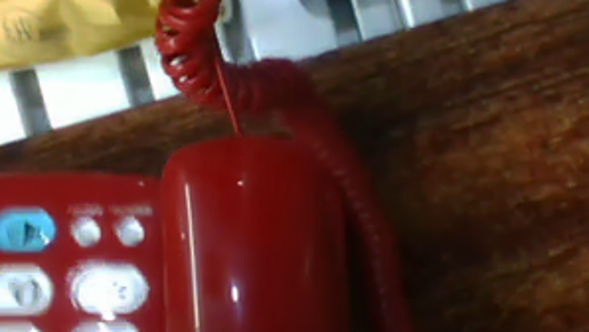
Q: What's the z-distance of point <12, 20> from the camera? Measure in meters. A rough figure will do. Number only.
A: 0.30
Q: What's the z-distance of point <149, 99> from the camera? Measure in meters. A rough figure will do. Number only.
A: 0.33
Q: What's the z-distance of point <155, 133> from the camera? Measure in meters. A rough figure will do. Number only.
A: 0.33
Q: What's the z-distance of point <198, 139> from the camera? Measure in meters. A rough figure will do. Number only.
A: 0.32
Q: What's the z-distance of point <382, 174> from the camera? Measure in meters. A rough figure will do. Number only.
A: 0.32
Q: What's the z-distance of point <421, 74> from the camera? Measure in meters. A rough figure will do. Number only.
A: 0.32
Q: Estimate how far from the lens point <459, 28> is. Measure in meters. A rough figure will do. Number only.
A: 0.32
